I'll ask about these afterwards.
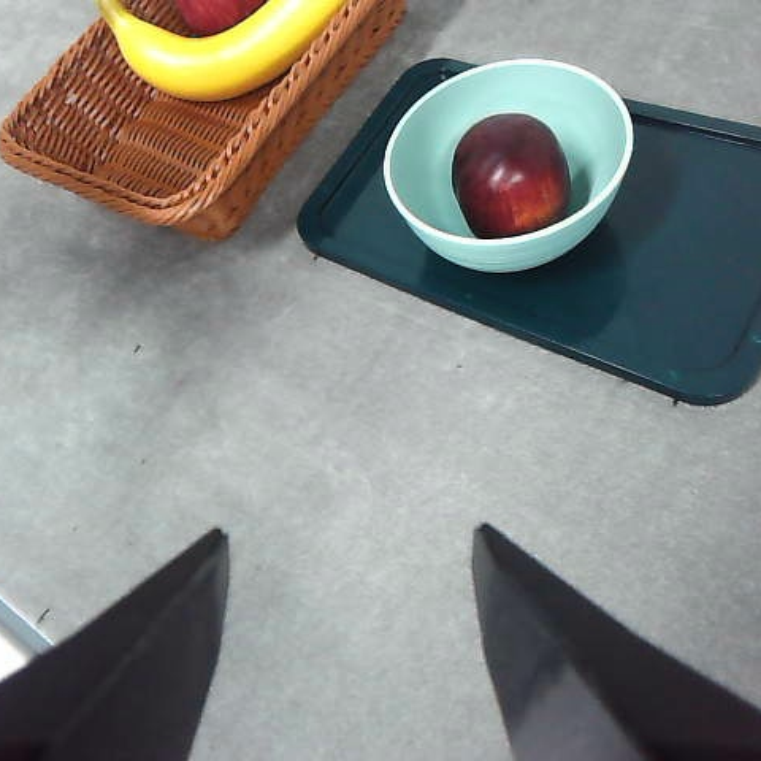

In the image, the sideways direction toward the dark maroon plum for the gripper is right.
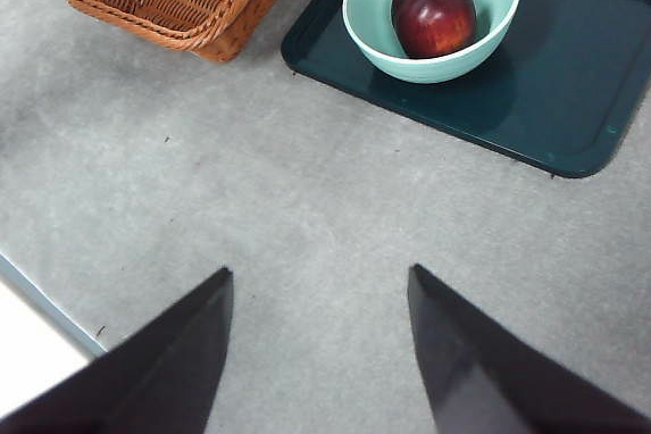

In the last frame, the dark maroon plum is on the right.
